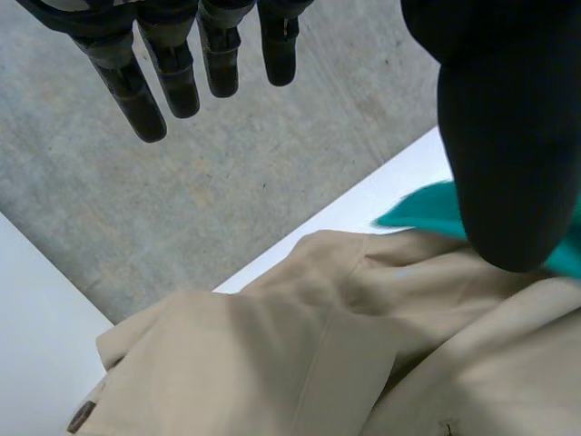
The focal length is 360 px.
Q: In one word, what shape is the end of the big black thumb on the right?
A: rounded
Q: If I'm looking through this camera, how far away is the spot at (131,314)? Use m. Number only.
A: 0.636
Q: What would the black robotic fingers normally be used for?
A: grasping objects
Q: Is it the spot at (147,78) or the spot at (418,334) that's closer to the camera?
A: spot at (418,334)
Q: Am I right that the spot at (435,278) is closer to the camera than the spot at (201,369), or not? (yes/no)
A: No.
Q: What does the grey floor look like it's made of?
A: concrete
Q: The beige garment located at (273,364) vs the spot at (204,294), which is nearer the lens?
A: beige garment located at (273,364)
